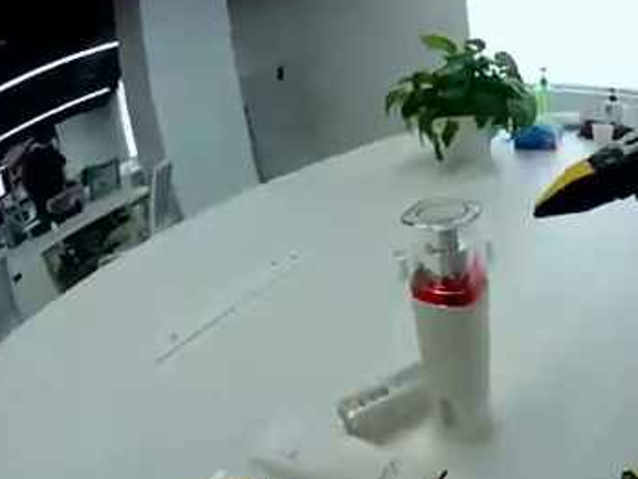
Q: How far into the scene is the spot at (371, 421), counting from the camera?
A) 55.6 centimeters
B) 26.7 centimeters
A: B
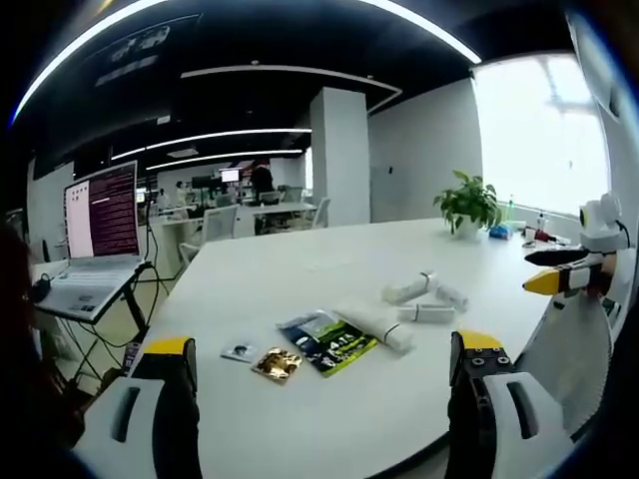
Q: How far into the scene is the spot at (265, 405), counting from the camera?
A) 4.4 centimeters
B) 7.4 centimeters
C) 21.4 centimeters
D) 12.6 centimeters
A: C
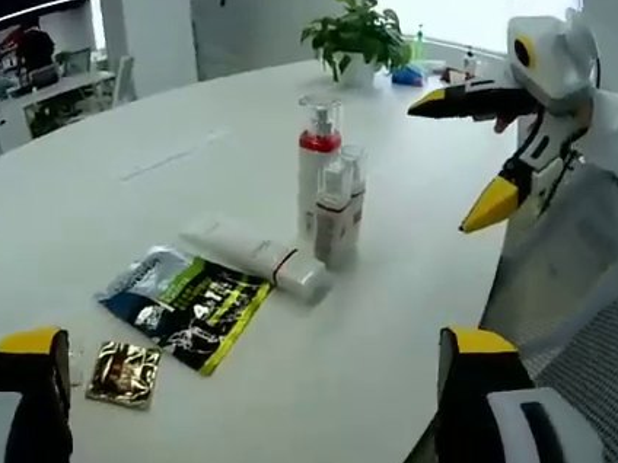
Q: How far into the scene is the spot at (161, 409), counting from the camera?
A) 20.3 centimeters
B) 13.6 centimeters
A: A
